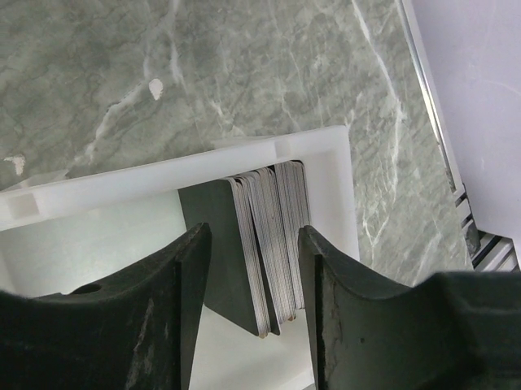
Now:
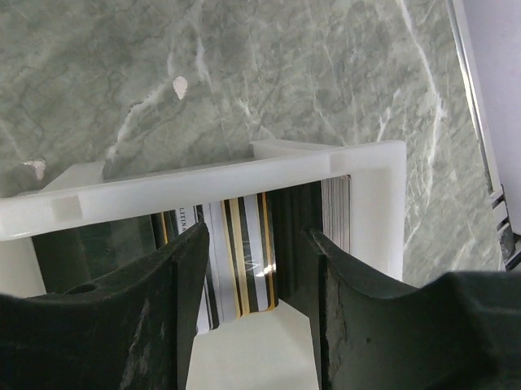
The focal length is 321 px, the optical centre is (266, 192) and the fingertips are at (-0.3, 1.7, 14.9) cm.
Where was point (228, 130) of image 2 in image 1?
[202, 129]
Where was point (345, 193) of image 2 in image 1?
[300, 179]
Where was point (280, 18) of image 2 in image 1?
[248, 27]
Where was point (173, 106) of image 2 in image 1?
[150, 106]
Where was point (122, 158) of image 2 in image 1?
[100, 154]
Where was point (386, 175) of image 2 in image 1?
[332, 159]
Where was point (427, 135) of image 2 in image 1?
[390, 135]
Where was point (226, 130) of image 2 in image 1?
[200, 129]
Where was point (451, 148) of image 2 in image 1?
[413, 147]
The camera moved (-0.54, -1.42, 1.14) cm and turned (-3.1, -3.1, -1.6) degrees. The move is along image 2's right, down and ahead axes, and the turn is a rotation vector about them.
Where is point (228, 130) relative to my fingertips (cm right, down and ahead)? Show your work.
In image 1: (202, 129)
Lens distortion: small
Without the rotation = (202, 129) rotated by (3.1, 3.1, 1.6) degrees = (221, 110)
Disparity in y = 110 - 130 = -20 px
Pixels from centre = 110 - 192 = -82 px
Depth = (focal length × move down - pixels from centre × move ahead) / disparity = (321 × (-1.42) - (-82) × 1.14) / (-20) = (-455.82 - (-93.48)) / (-20) = -362.34 / (-20) = 18.1 cm
Right of the camera = (x - centre x) × depth / focal length = (228 - 266) × 18.1 / 321 = -2.1 cm
Down from the camera = (y - centre y) × depth / focal length = (130 - 192) × 18.1 / 321 = -3.5 cm
Offset = (right, down, depth) - fingertips = (-2.1, -3.5, 18.1) - (-0.3, 1.7, 14.9) = (-1.8, -5.2, 3.2) cm
Between the fingers? no
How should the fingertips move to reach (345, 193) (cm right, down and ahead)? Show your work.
In image 1: (300, 179)
Lens distortion: small
Without the rotation = (300, 179) rotated by (3.1, 3.1, 1.6) degrees = (318, 163)
Disparity in y = 163 - 193 = -30 px
Pixels from centre = 163 - 192 = -29 px
Depth = (focal length × move down - pixels from centre × move ahead) / disparity = (321 × (-1.42) - (-29) × 1.14) / (-30) = (-455.82 - (-33.06)) / (-30) = -422.76 / (-30) = 14.1 cm
Right of the camera = (x - centre x) × depth / focal length = (345 - 266) × 14.1 / 321 = 3.5 cm
Down from the camera = (y - centre y) × depth / focal length = (193 - 192) × 14.1 / 321 = 0.0 cm
Offset = (right, down, depth) - fingertips = (3.5, 0.0, 14.1) - (-0.3, 1.7, 14.9) = (3.8, -1.7, -0.8) cm
Between the fingers? maybe
